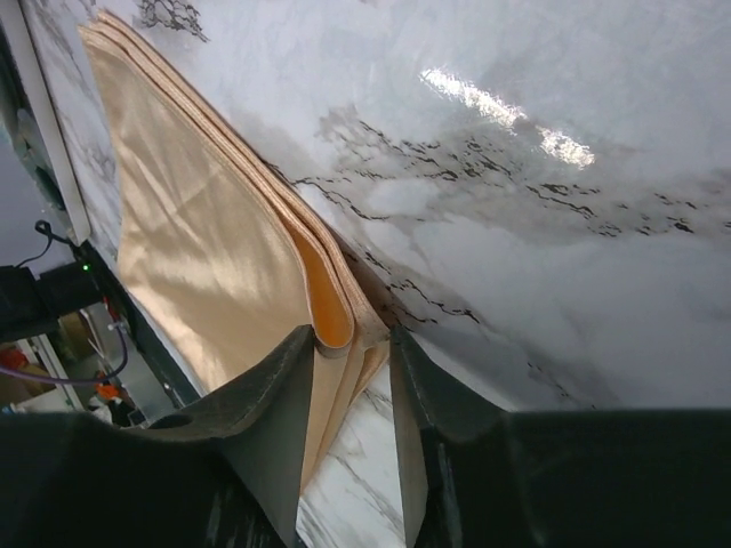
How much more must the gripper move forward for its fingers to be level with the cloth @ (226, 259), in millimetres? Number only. 82
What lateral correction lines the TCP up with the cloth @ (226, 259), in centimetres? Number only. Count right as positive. -7.0
